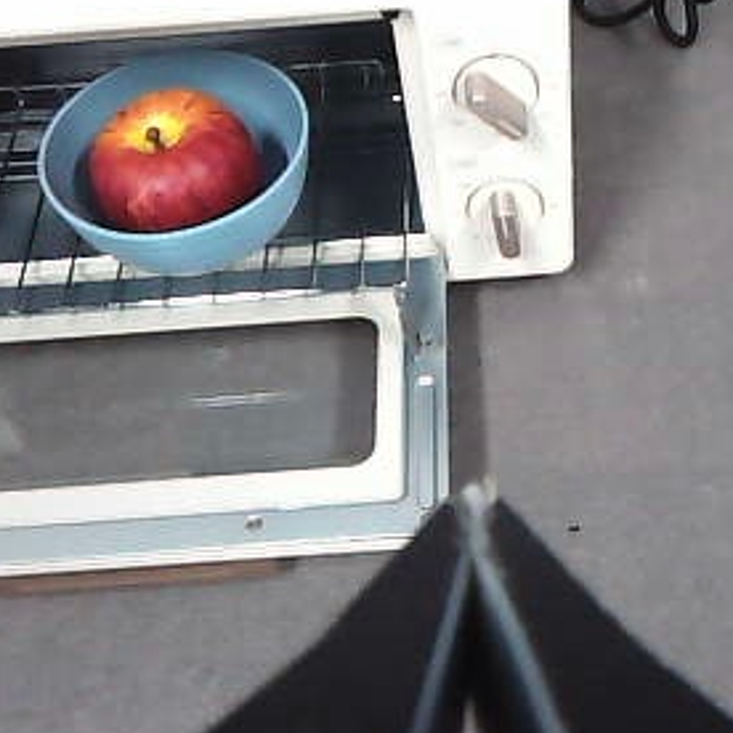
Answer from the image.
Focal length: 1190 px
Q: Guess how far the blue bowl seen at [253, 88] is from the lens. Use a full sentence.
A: Seen from the camera, the blue bowl seen at [253, 88] lies at a depth of 55.8 cm.
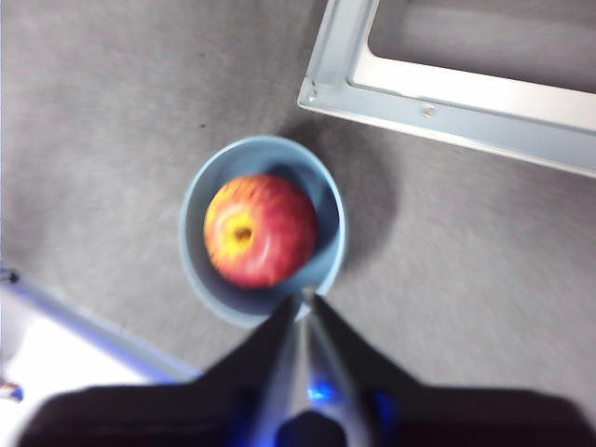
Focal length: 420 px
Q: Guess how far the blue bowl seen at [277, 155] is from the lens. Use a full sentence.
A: Seen from the camera, the blue bowl seen at [277, 155] lies at a depth of 29.0 cm.
